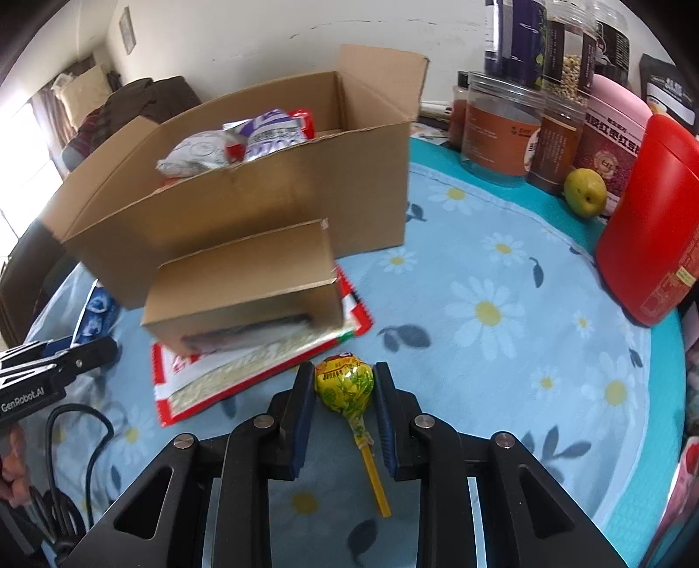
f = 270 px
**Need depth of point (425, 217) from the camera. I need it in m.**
About 0.193 meters.

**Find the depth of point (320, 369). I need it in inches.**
About 4.4 inches.

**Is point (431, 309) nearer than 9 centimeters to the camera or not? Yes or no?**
No.

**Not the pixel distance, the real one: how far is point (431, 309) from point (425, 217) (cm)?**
About 8.5 centimeters.

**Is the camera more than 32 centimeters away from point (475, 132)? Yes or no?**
No.

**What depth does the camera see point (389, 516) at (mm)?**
About 87 millimeters.

